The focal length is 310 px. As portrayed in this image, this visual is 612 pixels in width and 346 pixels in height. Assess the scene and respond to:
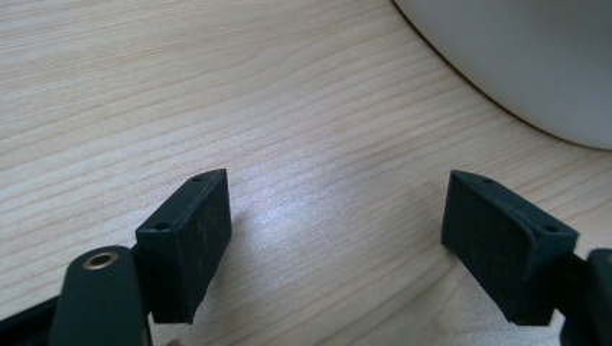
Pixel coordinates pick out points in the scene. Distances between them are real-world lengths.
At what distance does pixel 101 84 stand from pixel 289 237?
109mm

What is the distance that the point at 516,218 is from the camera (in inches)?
2.59

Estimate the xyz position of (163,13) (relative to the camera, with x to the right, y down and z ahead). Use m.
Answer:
(-0.074, -0.083, 0.161)

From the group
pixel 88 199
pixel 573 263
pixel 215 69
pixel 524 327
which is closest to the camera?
pixel 573 263

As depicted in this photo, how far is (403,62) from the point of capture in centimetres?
14.5

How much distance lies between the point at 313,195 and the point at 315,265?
2.5 cm

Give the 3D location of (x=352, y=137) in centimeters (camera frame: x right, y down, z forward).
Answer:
(1.8, -1.4, 12.4)

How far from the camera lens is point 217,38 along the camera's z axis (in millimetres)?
152

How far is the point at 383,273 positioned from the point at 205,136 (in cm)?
8.3

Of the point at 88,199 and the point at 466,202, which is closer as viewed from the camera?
the point at 466,202

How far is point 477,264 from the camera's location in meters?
0.078

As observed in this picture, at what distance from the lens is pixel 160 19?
0.159m

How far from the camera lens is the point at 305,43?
0.150 metres

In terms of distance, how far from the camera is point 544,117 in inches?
4.65

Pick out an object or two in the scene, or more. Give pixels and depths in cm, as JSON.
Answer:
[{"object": "bin", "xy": [527, 58], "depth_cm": 10.9}]

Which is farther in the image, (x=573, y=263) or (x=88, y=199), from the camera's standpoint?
(x=88, y=199)

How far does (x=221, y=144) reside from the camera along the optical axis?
0.122m

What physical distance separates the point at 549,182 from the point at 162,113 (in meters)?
0.152
